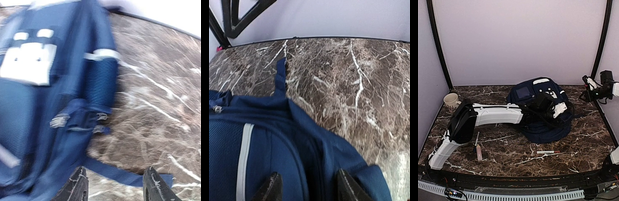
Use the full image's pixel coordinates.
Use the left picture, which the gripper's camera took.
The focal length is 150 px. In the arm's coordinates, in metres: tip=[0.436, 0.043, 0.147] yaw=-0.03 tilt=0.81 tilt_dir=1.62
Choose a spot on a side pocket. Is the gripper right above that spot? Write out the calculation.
Side pocket: at (100, 82)
Going straight down, the gripper lands at: (123, 164)
Error right in the picture ≈ -0.026 m
Error up in the picture ≈ 0.108 m
Picture right, in the arm's axes = (cos(yaw), sin(yaw)) = (cos(-0.03), sin(-0.03)) = (1.000, -0.030)
Picture up, in the arm's axes = (-sin(yaw), cos(yaw)) = (0.030, 1.000)
Move = error right × picture right + error up × picture up = -0.026 × (1.000, -0.030) + 0.108 × (0.030, 1.000) = (-0.023, 0.109) m
Target = tip + move = (0.436, 0.043) + (-0.023, 0.109) = (0.413, 0.152) m
Distance to move = √((-0.023)² + 0.109²) = 0.111 m
Lined up (within 0.02 m)? 0.111 ≥ 0.02, so no
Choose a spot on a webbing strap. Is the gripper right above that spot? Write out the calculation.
Webbing strap: at (110, 169)
Going straight down, the gripper lands at: (123, 164)
Error right in the picture ≈ -0.020 m
Error up in the picture ≈ -0.011 m
Picture right, in the arm's axes = (cos(yaw), sin(yaw)) = (cos(-0.03), sin(-0.03)) = (1.000, -0.030)
Picture up, in the arm's axes = (-sin(yaw), cos(yaw)) = (0.030, 1.000)
Move = error right × picture right + error up × picture up = -0.020 × (1.000, -0.030) + (-0.011) × (0.030, 1.000) = (-0.020, -0.010) m
Target = tip + move = (0.436, 0.043) + (-0.020, -0.010) = (0.416, 0.033) m
Distance to move = √((-0.020)² + (-0.010)²) = 0.022 m
Lined up (within 0.02 m)? 0.022 ≥ 0.02, so no
